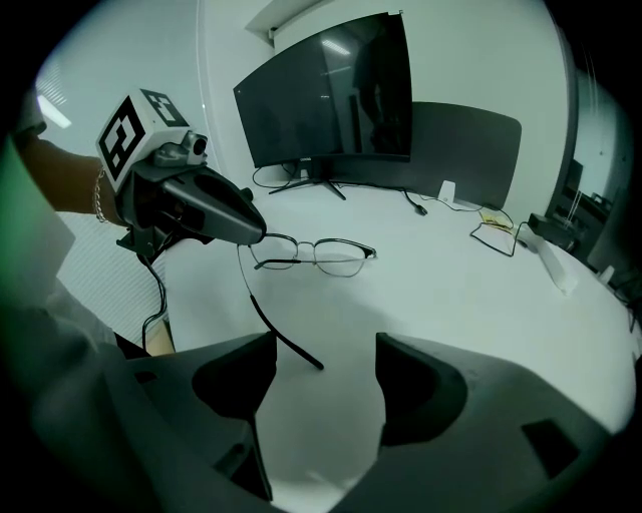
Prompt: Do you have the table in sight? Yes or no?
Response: Yes.

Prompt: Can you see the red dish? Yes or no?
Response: No.

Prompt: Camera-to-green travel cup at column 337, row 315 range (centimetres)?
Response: Not found.

